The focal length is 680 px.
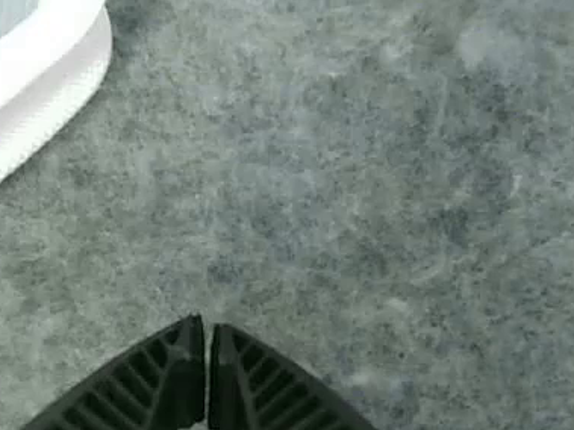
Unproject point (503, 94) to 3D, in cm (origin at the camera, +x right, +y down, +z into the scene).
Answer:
(4.5, -2.5, 14.6)

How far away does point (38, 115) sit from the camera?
0.435 feet

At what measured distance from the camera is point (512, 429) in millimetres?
136

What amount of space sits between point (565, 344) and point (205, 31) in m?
0.099

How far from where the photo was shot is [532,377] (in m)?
0.138

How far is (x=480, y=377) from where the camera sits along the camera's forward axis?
138 millimetres

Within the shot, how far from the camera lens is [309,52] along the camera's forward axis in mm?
148

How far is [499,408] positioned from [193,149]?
8.2 centimetres

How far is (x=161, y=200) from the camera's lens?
0.471 ft

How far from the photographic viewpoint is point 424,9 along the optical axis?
0.488 ft

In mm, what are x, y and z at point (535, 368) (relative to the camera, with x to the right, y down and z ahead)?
(49, 31, 138)

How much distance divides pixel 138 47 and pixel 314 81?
1.53 inches

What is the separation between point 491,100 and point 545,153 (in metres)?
0.016

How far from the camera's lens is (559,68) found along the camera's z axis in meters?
0.147

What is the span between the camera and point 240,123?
0.146 meters

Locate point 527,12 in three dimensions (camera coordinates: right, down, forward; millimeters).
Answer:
(51, -43, 148)

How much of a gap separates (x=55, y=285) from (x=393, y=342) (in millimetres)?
71

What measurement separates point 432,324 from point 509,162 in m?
0.037
